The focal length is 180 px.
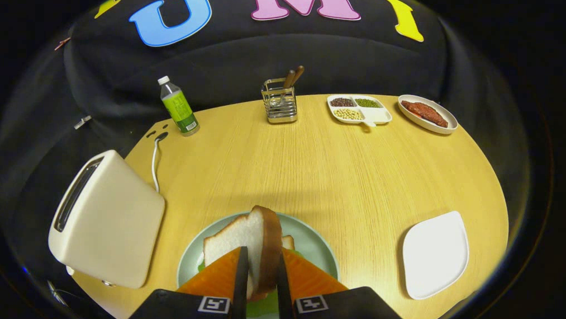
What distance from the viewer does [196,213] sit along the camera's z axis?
285 mm

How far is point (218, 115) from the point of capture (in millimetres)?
581

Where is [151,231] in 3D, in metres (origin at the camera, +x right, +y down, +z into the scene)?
(-0.215, 0.132, 0.222)

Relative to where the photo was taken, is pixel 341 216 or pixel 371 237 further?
pixel 341 216

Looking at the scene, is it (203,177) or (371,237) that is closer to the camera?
(371,237)

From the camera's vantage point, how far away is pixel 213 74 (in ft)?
1.83

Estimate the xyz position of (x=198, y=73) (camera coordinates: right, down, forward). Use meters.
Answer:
(-0.293, -0.371, 0.546)

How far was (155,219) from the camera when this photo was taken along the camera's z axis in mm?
241

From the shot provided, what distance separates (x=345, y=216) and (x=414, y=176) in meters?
0.17

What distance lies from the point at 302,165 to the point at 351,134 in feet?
0.50

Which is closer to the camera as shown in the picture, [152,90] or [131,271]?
[131,271]

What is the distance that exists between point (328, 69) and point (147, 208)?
2.214ft

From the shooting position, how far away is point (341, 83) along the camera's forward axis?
23.20 inches

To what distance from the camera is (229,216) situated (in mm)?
232

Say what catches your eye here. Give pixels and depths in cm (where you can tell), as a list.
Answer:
- metal utensil holder [280,102]: 44.0 cm
- pale green plate [318,245]: 20.4 cm
- wooden table [326,163]: 33.6 cm
- white toaster [104,219]
- white tray [435,255]
- green-labelled bottle [177,104]: 43.4 cm

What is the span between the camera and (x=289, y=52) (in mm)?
510

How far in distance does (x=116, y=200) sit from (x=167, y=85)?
15.35 inches

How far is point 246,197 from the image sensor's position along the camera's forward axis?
11.84 inches
